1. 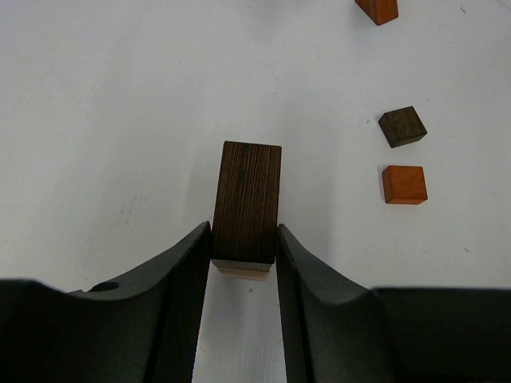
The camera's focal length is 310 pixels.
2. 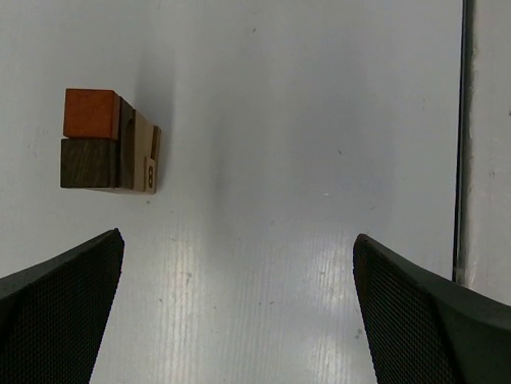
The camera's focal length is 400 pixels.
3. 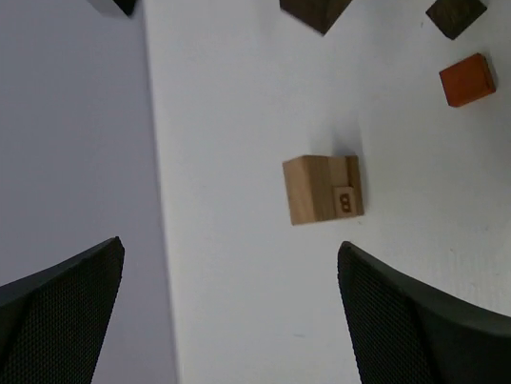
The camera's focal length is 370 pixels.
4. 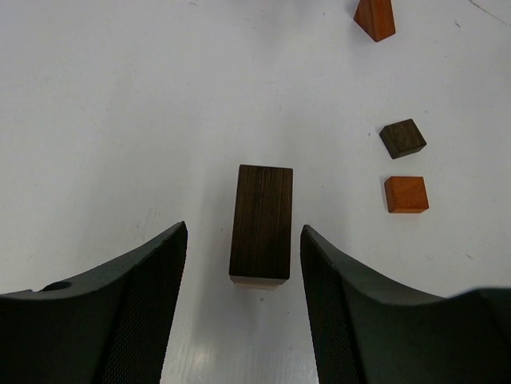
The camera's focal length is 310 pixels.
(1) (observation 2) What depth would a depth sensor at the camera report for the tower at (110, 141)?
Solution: 24.4cm
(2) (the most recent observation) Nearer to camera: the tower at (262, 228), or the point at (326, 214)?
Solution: The tower at (262, 228)
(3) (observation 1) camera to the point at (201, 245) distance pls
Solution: 12.6cm
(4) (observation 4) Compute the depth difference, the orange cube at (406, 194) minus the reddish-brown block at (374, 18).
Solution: -6.9cm
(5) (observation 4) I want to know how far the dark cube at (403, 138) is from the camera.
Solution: 28.6cm
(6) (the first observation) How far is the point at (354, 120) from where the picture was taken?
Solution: 28.9cm
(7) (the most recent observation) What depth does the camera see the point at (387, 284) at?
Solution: 8.0cm
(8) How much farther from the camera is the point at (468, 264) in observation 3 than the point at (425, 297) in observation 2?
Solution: 21.2cm
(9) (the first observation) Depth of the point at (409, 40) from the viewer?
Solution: 32.6cm
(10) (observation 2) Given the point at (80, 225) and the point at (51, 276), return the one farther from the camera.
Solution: The point at (80, 225)
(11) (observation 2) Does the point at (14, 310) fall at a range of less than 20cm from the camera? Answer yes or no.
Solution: Yes
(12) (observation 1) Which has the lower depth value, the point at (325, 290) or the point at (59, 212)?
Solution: The point at (325, 290)
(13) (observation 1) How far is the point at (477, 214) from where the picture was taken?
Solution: 26.4cm
